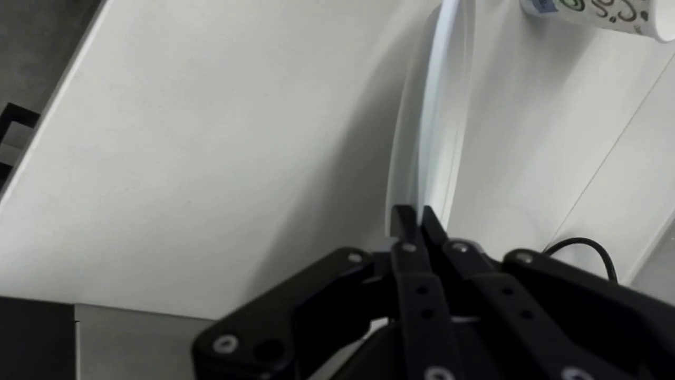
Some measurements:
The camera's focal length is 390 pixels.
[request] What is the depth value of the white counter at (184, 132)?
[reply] The range from the camera to the white counter at (184, 132) is 24 centimetres.
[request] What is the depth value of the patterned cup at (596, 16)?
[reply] The range from the camera to the patterned cup at (596, 16) is 29 centimetres.
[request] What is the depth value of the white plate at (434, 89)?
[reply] The range from the camera to the white plate at (434, 89) is 16 centimetres.
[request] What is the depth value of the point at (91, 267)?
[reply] The range from the camera to the point at (91, 267) is 24 centimetres.
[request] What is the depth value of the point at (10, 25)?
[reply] The range from the camera to the point at (10, 25) is 82 centimetres.
